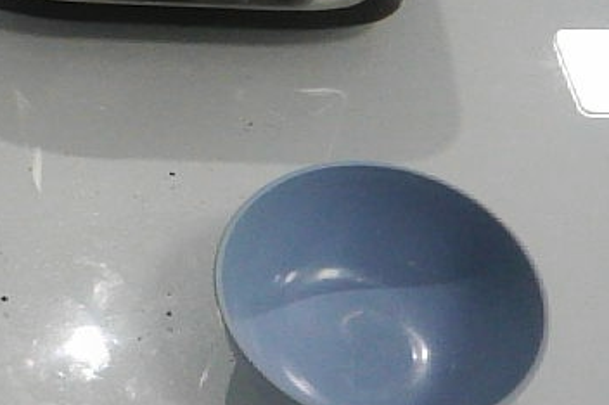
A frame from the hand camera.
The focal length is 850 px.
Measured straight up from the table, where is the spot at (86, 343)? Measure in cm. It's 0.0 cm up.
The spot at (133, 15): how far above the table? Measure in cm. Its height is 1.7 cm.
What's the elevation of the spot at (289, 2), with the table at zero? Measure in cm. It's 3.3 cm up.
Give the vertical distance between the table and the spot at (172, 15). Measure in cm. Its height is 1.9 cm.
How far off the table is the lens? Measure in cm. It's 33.2 cm up.
